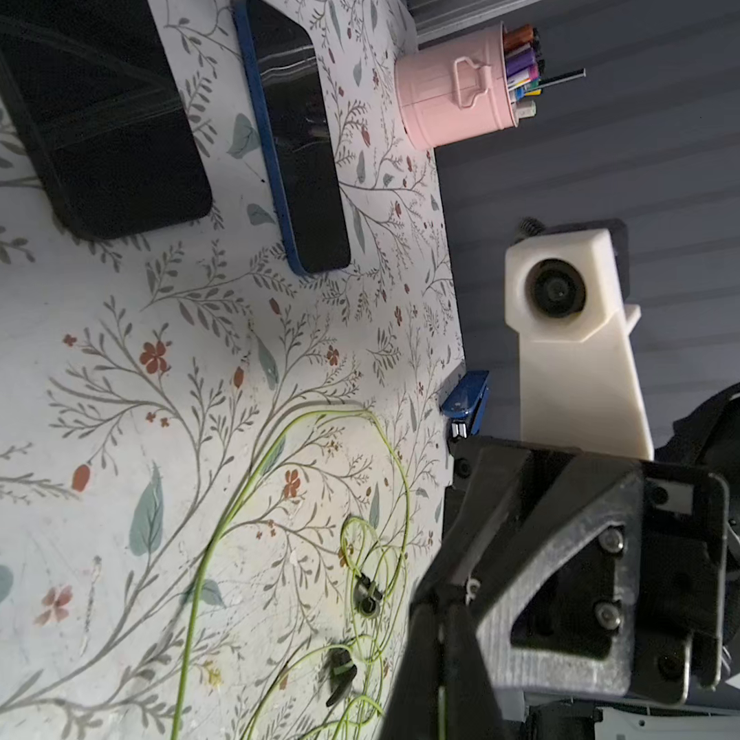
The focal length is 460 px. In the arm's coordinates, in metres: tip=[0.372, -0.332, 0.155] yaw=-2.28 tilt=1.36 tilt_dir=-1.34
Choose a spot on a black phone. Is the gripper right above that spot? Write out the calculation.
Black phone: pixel (60, 22)
Going straight down, the gripper lands at: (4, 622)
Gap right in the image ≈ -0.054 m, ignoring height (the point only appears right of the landing spot because of the viewpoint)
Gap up in the image ≈ 0.178 m
Image right, in the arm's axes = (cos(yaw), sin(yaw)) = (cos(-2.28), sin(-2.28)) = (-0.651, -0.759)
Image up, in the arm's axes = (-sin(yaw), cos(yaw)) = (0.759, -0.651)
Move = gap right × image right + gap up × image up = -0.054 × (-0.651, -0.759) + 0.178 × (0.759, -0.651) = (0.170, -0.075) m
New position = tip + move = (0.372, -0.332) + (0.170, -0.075) = (0.542, -0.407) m
Length of the move = √(0.170² + (-0.075)²) = 0.186 m
Lined up (within 0.02 m)? 0.186 ≥ 0.02, so no
